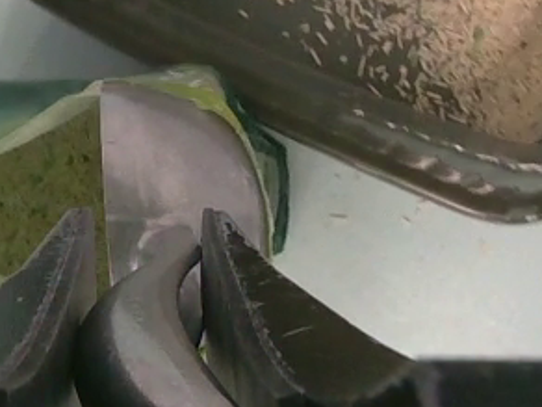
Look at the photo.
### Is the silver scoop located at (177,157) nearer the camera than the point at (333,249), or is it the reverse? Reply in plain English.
The silver scoop located at (177,157), it seems.

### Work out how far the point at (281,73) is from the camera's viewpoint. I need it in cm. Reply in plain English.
Around 33.9 cm.

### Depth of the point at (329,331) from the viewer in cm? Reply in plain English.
The point at (329,331) sits about 8.9 cm away.

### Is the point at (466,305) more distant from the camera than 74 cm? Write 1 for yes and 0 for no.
0

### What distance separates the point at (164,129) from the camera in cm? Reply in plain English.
18.0 cm.

